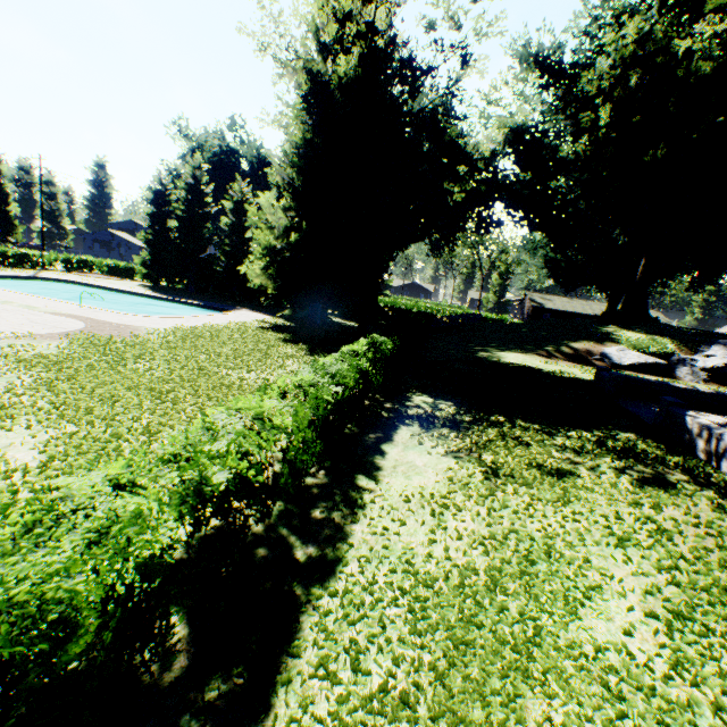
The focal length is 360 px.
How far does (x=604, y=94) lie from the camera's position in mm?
31078

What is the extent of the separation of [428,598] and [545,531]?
8.31 feet

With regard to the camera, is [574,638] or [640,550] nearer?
[574,638]

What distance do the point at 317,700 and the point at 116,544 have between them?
87.7 inches

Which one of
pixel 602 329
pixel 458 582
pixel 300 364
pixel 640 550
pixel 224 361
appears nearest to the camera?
pixel 458 582

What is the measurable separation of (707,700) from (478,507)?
328cm

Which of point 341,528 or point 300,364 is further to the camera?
point 300,364

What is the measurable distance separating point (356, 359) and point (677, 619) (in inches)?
300

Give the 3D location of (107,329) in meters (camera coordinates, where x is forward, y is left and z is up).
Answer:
(16.80, 11.84, 1.55)

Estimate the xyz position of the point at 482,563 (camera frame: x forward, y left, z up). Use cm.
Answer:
(498, -163, -274)

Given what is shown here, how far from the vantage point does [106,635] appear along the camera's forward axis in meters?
2.51

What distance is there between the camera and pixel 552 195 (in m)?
35.7

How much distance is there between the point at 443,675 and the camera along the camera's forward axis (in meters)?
3.41

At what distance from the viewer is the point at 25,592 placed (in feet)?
7.39

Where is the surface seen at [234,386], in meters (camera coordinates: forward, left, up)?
(11.61, 4.12, -0.74)

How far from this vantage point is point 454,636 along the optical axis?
3.86 meters

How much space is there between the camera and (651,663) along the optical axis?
11.8ft

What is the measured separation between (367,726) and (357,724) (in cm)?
9

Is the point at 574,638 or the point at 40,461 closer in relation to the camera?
the point at 574,638

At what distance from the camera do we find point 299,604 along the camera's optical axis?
4098 mm

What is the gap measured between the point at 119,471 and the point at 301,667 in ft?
8.54

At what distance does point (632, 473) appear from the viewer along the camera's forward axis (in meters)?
7.64

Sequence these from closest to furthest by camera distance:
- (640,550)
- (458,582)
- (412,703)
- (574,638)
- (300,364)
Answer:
(412,703)
(574,638)
(458,582)
(640,550)
(300,364)
